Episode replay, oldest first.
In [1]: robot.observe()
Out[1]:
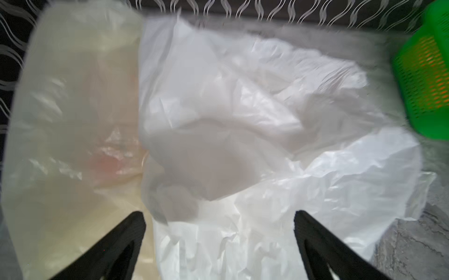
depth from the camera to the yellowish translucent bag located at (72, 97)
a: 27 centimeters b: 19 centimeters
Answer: b: 19 centimeters
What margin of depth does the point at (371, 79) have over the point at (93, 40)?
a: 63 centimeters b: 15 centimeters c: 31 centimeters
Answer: b: 15 centimeters
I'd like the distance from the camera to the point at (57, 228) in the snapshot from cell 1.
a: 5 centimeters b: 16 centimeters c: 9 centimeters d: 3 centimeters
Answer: b: 16 centimeters
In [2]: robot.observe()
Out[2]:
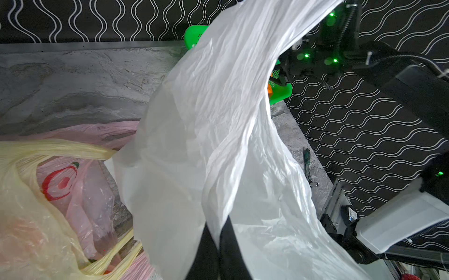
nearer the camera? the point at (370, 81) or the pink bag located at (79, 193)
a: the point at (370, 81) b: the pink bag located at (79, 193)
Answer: b: the pink bag located at (79, 193)
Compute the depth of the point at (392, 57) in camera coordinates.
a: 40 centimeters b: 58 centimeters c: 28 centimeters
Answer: c: 28 centimeters
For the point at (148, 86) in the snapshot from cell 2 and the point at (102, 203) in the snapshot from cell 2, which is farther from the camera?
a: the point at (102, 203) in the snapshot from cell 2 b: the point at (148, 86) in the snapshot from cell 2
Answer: b: the point at (148, 86) in the snapshot from cell 2
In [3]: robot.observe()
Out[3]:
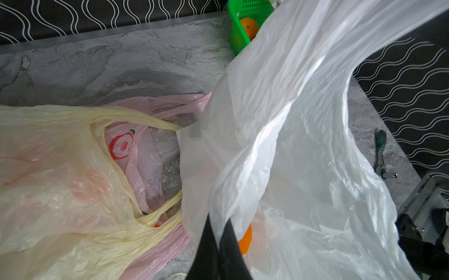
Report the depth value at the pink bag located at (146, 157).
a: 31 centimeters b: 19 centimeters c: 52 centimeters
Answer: a: 31 centimeters
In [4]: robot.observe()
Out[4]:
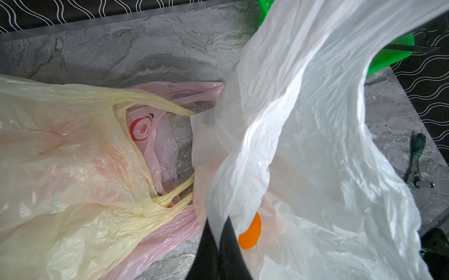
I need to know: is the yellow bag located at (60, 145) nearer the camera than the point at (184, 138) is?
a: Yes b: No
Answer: a: Yes
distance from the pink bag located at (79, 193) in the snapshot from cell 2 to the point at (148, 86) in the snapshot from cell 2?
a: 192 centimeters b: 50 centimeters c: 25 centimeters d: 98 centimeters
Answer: c: 25 centimeters
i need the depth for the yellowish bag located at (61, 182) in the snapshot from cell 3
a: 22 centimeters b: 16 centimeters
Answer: a: 22 centimeters
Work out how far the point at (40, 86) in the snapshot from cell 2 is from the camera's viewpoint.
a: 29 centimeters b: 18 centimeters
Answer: a: 29 centimeters
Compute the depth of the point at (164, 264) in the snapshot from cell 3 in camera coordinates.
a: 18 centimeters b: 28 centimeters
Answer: b: 28 centimeters
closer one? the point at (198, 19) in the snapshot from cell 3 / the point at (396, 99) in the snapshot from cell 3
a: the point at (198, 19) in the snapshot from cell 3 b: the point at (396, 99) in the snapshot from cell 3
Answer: a: the point at (198, 19) in the snapshot from cell 3
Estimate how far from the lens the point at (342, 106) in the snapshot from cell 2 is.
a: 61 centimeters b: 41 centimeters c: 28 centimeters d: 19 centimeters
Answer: a: 61 centimeters
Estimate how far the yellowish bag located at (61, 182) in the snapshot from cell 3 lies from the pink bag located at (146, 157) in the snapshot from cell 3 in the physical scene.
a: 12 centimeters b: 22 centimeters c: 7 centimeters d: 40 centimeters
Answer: a: 12 centimeters
